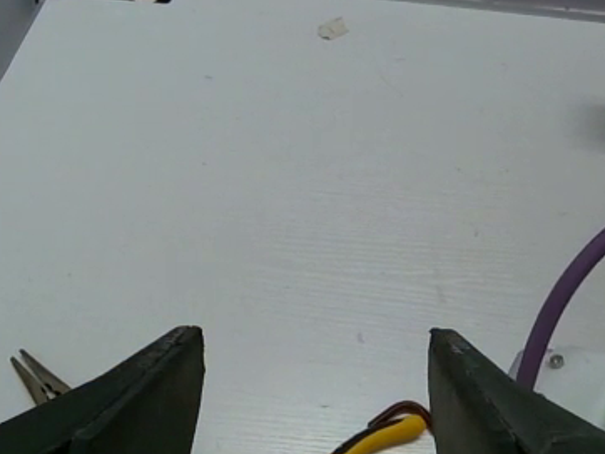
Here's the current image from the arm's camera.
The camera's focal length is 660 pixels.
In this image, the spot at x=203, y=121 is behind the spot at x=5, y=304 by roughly 3.7 inches.
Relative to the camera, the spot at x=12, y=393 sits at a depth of 16.1 inches.
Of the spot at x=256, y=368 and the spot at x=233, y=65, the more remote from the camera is the spot at x=233, y=65.
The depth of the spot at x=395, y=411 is 15.5 inches.
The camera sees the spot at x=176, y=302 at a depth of 17.5 inches.
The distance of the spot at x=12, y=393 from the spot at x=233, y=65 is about 12.5 inches.
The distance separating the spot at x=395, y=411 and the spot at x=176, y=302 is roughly 6.4 inches.
